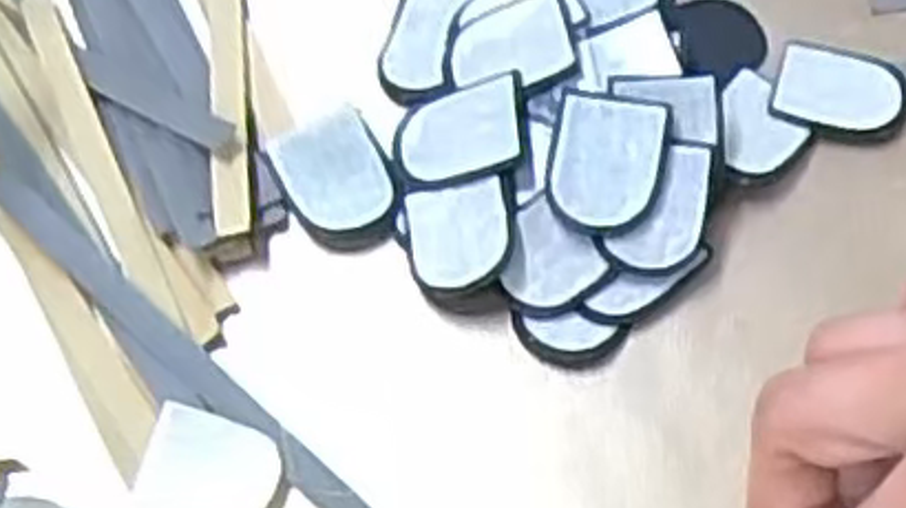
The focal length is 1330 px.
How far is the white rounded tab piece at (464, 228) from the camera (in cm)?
31.1
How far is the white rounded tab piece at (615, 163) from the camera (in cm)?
31.0
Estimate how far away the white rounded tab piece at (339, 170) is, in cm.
32.2
